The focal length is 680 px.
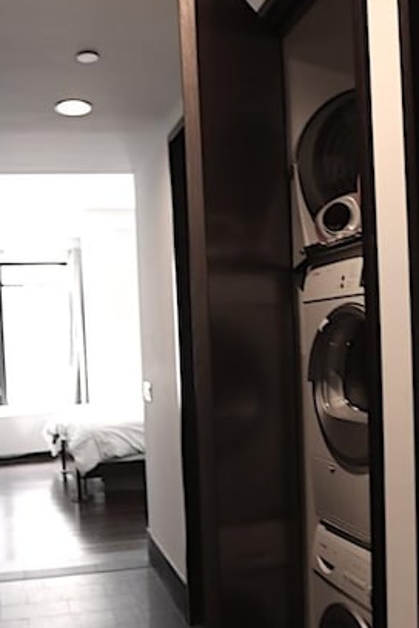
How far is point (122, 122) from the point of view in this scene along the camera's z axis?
3730mm

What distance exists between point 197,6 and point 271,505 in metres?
1.38

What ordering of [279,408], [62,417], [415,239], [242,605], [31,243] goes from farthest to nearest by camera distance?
[31,243] > [62,417] > [279,408] > [242,605] > [415,239]

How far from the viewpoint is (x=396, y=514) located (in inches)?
64.6

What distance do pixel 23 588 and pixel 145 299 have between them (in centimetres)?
198

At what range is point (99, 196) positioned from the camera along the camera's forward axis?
7469 mm

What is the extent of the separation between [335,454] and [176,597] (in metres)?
2.00

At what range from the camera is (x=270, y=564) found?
6.74ft

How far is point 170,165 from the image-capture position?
12.0 feet

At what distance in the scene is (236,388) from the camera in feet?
6.04

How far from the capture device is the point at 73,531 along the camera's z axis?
5355 mm

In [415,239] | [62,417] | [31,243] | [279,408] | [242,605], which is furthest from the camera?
[31,243]

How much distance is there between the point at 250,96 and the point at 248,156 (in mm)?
202

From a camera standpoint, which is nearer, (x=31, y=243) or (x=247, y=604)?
(x=247, y=604)

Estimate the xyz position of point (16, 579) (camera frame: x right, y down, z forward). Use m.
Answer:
(-1.25, 1.72, 4.17)

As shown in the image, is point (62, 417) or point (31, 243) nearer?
point (62, 417)

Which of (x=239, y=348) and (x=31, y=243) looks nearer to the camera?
(x=239, y=348)

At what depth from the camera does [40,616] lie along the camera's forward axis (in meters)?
3.58

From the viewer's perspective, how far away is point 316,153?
2416mm

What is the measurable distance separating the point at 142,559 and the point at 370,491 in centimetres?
320

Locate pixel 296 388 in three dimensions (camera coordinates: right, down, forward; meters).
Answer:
(0.30, 0.27, 2.48)

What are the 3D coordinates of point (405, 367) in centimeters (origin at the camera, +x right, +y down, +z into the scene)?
(44, 13, 160)

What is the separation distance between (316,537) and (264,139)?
52.0 inches
